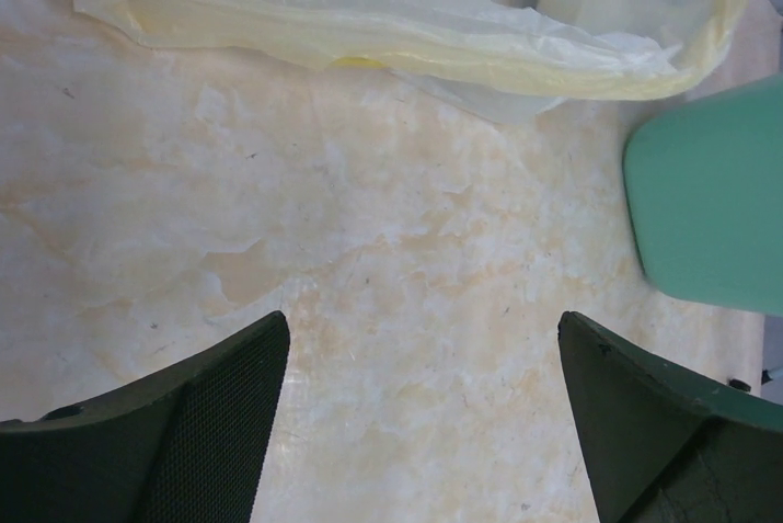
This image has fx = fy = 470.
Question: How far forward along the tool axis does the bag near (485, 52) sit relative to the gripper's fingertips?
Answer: Around 4.7 inches.

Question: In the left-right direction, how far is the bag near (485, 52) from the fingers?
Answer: Right 1.0 inches.

